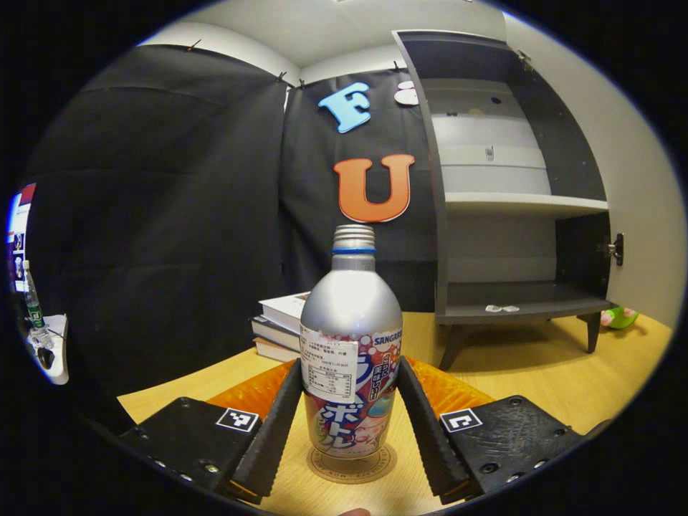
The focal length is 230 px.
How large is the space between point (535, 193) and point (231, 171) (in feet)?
3.304

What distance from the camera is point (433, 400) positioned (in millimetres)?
79

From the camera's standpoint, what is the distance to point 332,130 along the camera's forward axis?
2.868ft

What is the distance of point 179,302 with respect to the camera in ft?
2.113

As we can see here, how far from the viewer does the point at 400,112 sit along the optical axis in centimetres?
76.8

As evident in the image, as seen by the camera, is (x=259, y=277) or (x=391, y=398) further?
(x=259, y=277)

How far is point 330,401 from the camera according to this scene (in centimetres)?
9.9

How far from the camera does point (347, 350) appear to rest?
3.81 inches

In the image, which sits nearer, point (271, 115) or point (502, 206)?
point (502, 206)

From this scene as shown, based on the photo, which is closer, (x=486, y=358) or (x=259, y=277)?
(x=486, y=358)

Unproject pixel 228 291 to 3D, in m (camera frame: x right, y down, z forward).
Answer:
(-0.423, 0.136, 0.753)

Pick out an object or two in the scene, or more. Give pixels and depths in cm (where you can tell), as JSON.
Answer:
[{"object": "silver aluminium bottle", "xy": [352, 343], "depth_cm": 9.7}, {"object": "round cork coaster", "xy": [353, 464]}]

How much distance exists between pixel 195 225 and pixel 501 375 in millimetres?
974

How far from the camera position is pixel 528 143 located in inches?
16.40

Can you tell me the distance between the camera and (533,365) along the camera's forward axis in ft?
0.959

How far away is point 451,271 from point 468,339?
0.203 metres

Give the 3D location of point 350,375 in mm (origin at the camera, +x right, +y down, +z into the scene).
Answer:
(2, 64, 97)

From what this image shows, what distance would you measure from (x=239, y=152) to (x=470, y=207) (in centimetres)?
84.9
